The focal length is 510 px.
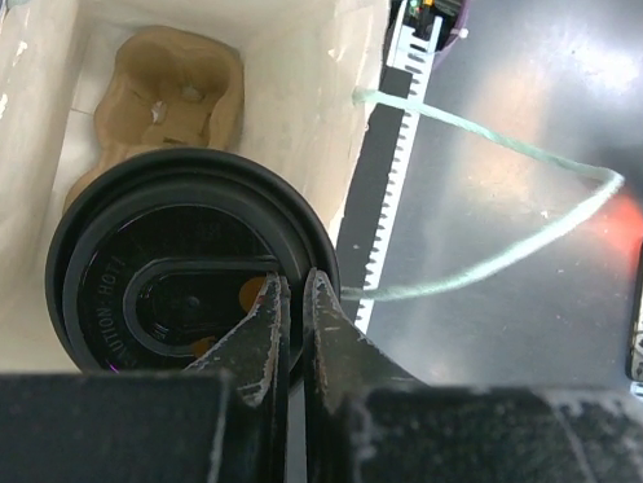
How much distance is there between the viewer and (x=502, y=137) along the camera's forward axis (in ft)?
1.677

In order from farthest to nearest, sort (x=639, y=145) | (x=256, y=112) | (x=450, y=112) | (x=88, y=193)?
(x=639, y=145), (x=450, y=112), (x=256, y=112), (x=88, y=193)

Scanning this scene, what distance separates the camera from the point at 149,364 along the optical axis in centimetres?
14.9

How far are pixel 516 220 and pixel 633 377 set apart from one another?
23.9cm

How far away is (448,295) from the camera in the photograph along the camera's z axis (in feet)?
1.690

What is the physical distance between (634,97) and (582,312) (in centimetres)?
24.6

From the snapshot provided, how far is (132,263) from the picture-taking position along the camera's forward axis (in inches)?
5.72

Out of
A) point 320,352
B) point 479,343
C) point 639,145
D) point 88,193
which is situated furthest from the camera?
point 639,145

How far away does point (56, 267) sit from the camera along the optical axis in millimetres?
142

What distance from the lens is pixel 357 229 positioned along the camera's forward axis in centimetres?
47.4

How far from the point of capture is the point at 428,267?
0.504 m

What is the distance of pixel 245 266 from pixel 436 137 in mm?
385

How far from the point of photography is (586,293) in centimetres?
56.7

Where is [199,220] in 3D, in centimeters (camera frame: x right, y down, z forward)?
(-3.6, -0.6, 14.7)

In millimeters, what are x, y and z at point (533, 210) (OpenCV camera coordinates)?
(222, -33, 536)

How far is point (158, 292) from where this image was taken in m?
0.149

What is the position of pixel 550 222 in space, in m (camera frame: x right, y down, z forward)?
(0.242, -0.021, 0.543)

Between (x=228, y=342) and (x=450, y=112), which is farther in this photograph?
(x=450, y=112)

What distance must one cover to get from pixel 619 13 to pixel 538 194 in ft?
0.731

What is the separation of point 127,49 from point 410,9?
27.2 cm

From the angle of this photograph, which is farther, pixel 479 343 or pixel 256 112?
pixel 479 343

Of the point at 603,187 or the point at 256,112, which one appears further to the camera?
the point at 603,187

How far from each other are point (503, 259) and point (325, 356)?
0.478 metres
